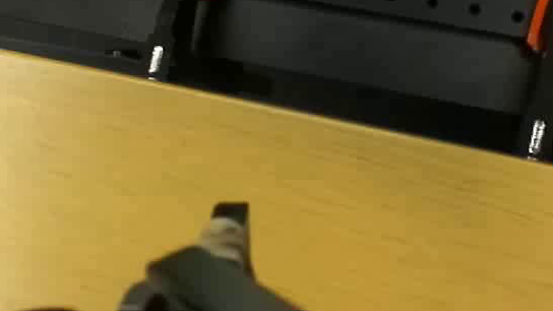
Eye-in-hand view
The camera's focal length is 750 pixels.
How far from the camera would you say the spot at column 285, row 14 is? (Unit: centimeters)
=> The spot at column 285, row 14 sits about 47.7cm away.
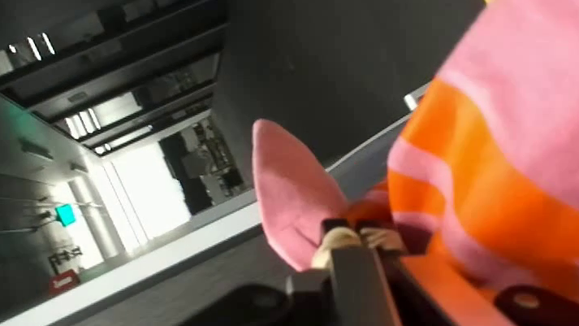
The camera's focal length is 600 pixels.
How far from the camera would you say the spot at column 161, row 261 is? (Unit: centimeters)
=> The spot at column 161, row 261 sits about 287.8cm away.
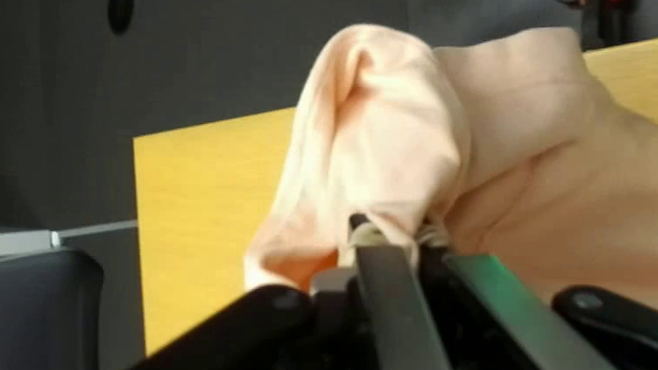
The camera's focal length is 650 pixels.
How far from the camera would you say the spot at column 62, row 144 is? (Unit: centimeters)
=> The spot at column 62, row 144 sits about 291.0cm away.
